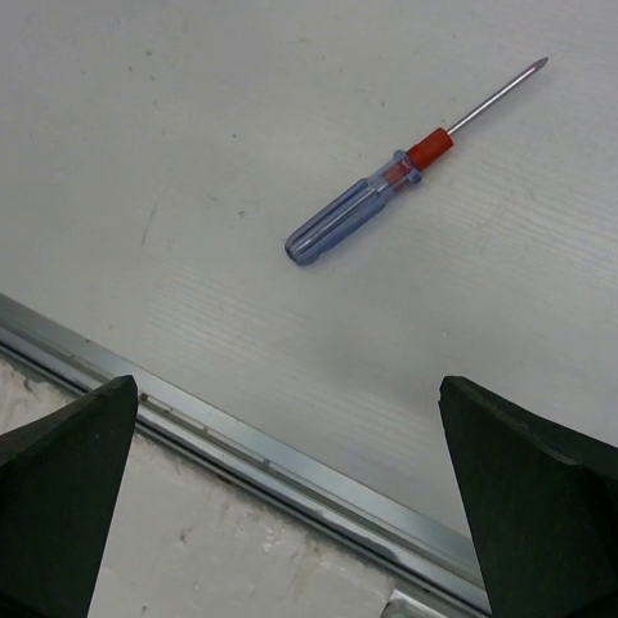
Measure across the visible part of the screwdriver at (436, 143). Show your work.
Physical size ≈ 16.2 cm
Endpoints: (290, 256), (548, 59)
Size in the image = √((548 - 290)² + (256 - 59)²) = 325 px
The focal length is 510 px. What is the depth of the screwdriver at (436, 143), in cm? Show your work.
Distance = focal length · physical size / size in the image = 510 · 16.2 / 325 = 25.4 cm
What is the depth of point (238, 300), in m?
0.301
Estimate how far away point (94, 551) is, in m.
0.118
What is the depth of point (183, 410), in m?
0.314
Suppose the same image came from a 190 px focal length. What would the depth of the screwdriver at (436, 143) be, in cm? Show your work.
Distance = focal length · physical size / size in the image = 190 · 16.2 / 325 = 9.5 cm
